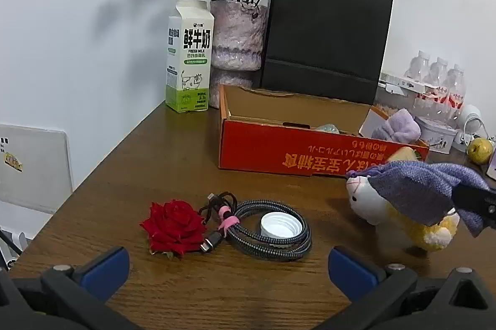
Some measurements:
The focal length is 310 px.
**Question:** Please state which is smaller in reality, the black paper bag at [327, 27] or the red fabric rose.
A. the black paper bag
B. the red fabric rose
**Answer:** B

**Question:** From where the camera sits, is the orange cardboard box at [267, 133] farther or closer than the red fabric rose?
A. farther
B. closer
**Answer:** A

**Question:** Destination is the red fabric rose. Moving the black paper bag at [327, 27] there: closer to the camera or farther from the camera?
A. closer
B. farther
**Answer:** A

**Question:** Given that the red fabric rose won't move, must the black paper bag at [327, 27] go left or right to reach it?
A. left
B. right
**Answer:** A

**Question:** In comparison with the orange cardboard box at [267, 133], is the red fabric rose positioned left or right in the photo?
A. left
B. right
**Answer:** A

